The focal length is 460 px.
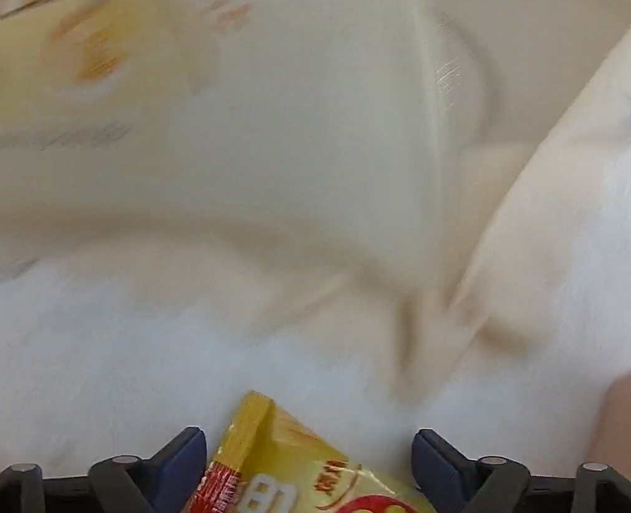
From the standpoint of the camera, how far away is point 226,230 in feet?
0.564

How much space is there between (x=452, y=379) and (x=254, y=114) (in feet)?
0.368

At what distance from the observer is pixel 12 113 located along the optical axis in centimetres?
16.2

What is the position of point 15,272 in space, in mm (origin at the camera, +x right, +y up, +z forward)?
(-133, -2, 175)

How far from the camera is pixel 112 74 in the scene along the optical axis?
150mm

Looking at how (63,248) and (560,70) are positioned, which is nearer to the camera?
(63,248)

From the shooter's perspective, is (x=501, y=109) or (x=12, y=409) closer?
(x=12, y=409)

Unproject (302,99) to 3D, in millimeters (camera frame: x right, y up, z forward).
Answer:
(-4, 51, 144)

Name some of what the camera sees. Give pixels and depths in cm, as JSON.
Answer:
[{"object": "yellow packet", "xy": [299, 505], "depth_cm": 12.4}]

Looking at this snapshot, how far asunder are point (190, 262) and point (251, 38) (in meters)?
0.085

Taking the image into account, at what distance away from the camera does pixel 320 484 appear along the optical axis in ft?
0.419

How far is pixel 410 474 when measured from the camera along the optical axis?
13.6 cm

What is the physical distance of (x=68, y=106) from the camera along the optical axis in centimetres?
15.8

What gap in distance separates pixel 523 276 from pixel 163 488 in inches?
5.37

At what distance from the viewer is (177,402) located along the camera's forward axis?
149 mm

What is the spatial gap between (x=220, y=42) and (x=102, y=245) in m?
0.094

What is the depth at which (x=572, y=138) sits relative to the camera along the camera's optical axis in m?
0.176
